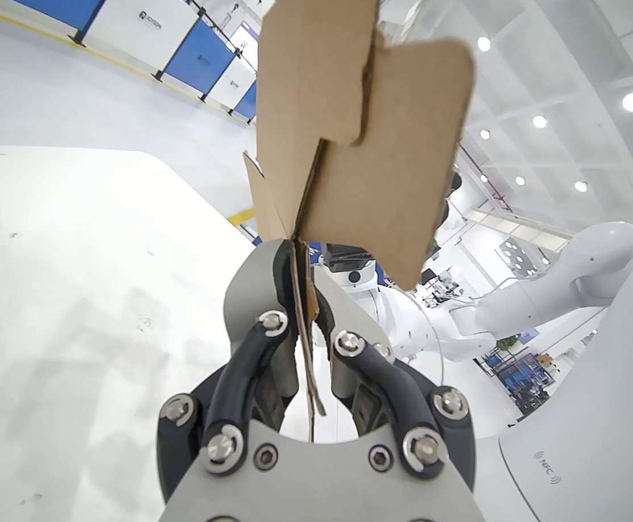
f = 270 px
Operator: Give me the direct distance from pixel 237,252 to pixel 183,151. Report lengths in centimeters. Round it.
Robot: 253cm
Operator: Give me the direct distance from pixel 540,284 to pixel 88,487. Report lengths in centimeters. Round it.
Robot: 68cm
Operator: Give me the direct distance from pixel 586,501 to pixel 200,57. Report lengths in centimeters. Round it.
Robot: 507cm
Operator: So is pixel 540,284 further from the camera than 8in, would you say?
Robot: Yes
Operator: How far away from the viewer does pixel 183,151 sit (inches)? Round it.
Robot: 104in
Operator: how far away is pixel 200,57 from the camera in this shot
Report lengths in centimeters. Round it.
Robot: 376cm
